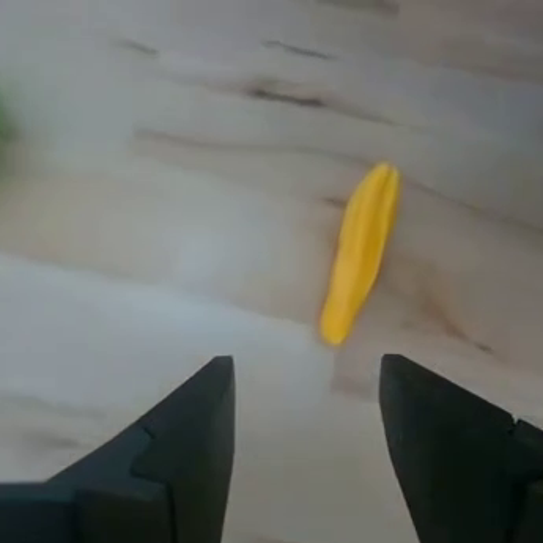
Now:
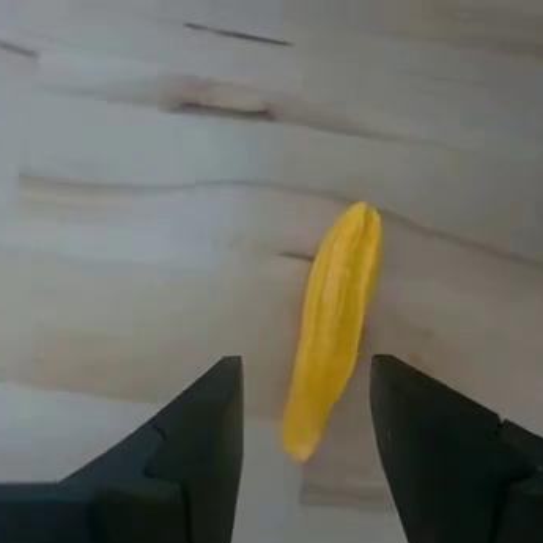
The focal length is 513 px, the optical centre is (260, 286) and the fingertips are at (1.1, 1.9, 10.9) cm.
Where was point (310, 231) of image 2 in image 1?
[344, 184]
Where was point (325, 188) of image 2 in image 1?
[359, 156]
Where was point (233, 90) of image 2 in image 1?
[293, 85]
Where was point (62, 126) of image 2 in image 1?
[170, 101]
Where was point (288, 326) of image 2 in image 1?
[326, 251]
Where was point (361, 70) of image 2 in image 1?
[385, 78]
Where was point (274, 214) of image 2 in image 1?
[320, 172]
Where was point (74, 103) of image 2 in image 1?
[180, 86]
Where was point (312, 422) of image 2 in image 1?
[344, 318]
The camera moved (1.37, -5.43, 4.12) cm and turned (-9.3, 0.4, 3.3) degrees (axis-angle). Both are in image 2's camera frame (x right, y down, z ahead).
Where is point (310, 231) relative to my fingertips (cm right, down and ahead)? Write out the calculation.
In image 1: (344, 184)
Lens distortion: small
With the camera's turn undone = (344, 184) rotated by (9.3, -0.4, -3.3) degrees = (336, 89)
Shift in y = 89 - 231 = -142 px
Pixels from centre = 89 - 286 = -197 px
Depth = (focal length * move down - pixels from centre * move ahead) / shift = (513 * (-5.43) - (-197) * 4.12) / (-142) = (-2785.59 - (-811.64)) / (-142) = -1973.95 / (-142) = 13.9 cm
Right of the camera = (x - centre x) * depth / focal length = (310 - 260) * 13.9 / 513 = 1.4 cm
Down from the camera = (y - centre y) * depth / focal length = (231 - 286) * 13.9 / 513 = -1.5 cm
From the fingertips = (right, down, depth) - fingertips = (1.4, -1.5, 13.9) - (1.1, 1.9, 10.9) = (0.3, -3.4, 3.0) cm
Is that point where the fingertips would close? no
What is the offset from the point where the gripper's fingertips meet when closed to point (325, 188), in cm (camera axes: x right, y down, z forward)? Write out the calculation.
In image 1: (359, 156)
Lens distortion: small
With the camera's turn undone = (359, 156) rotated by (9.3, -0.4, -3.3) degrees = (350, 57)
Shift in y = 57 - 188 = -131 px
Pixels from centre = 57 - 286 = -229 px
Depth = (focal length * move down - pixels from centre * move ahead) / shift = (513 * (-5.43) - (-229) * 4.12) / (-131) = (-2785.59 - (-943.48)) / (-131) = -1842.11 / (-131) = 14.1 cm
Right of the camera = (x - centre x) * depth / focal length = (325 - 260) * 14.1 / 513 = 1.8 cm
Down from the camera = (y - centre y) * depth / focal length = (188 - 286) * 14.1 / 513 = -2.7 cm
From the fingertips = (right, down, depth) - fingertips = (1.8, -2.7, 14.1) - (1.1, 1.9, 10.9) = (0.7, -4.6, 3.2) cm
Is that point where the fingertips would close? no
